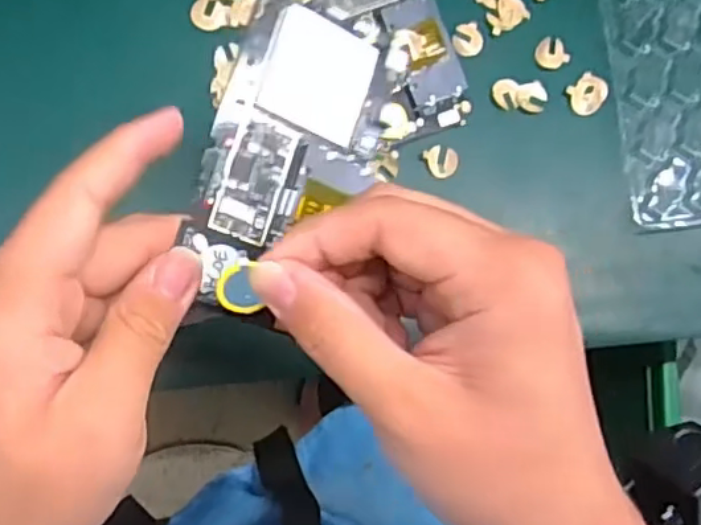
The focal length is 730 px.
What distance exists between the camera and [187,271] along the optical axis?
0.247 metres

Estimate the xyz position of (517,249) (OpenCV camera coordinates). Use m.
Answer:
(0.048, -0.003, 0.219)

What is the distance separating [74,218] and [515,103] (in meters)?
0.286

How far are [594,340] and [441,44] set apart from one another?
0.186m

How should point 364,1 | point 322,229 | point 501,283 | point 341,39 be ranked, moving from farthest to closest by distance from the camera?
point 364,1, point 341,39, point 322,229, point 501,283

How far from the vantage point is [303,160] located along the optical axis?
0.909 ft

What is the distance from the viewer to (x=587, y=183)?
0.436m

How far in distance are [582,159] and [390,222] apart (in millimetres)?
243

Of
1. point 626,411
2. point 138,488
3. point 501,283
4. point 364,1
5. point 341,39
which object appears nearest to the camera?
point 501,283

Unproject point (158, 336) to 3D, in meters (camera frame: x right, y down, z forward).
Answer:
(-0.064, 0.025, 0.238)

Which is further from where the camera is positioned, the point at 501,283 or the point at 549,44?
the point at 549,44

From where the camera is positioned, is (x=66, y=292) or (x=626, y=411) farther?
(x=626, y=411)

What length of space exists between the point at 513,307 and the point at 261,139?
114 millimetres

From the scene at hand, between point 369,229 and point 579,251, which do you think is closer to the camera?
point 369,229

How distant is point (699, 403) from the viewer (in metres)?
0.706

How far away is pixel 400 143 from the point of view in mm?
410

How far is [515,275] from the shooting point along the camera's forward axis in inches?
8.45

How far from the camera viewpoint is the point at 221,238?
26.4 centimetres

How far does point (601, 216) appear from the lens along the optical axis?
43.5 cm

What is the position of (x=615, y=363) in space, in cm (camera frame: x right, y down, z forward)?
(21.6, 8.4, 62.2)

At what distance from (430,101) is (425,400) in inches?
9.21

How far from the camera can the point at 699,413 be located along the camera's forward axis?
0.713 meters

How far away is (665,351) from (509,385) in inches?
16.71
